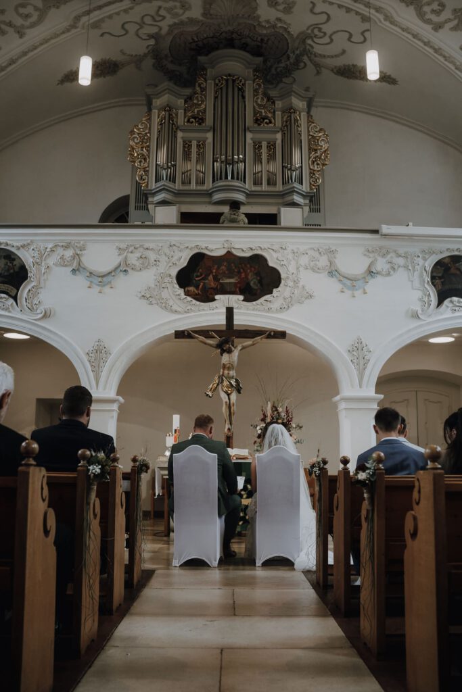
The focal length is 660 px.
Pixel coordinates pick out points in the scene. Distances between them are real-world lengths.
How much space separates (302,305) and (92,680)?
6701 millimetres

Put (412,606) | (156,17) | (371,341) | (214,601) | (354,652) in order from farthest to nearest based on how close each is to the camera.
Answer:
(156,17), (371,341), (214,601), (354,652), (412,606)

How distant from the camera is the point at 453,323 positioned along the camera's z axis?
356 inches

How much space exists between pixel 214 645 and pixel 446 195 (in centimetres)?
1076

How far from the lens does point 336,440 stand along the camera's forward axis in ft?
37.8

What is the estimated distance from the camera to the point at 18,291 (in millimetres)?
8992

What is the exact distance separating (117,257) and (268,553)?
481 cm

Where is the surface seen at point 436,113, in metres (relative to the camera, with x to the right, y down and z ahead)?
(3.72, -4.22, 11.98)

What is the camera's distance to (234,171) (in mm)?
10695

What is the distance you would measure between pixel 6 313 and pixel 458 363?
756cm

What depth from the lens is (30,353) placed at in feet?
38.1

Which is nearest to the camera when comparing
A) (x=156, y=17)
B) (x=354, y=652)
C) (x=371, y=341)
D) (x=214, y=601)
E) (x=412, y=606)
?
(x=412, y=606)

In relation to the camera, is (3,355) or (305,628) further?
(3,355)

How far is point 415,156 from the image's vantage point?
12.5 m

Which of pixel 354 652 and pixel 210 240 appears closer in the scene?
pixel 354 652

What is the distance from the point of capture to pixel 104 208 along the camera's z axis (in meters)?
12.2

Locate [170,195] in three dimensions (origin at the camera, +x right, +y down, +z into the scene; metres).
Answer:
(-0.97, -2.42, 10.65)

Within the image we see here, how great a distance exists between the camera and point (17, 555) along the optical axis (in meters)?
2.36

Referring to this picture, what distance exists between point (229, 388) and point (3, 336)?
173 inches

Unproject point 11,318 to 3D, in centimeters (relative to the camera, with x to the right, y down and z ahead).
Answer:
(-295, -37, 891)

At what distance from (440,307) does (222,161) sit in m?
4.27

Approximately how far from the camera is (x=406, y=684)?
2754mm
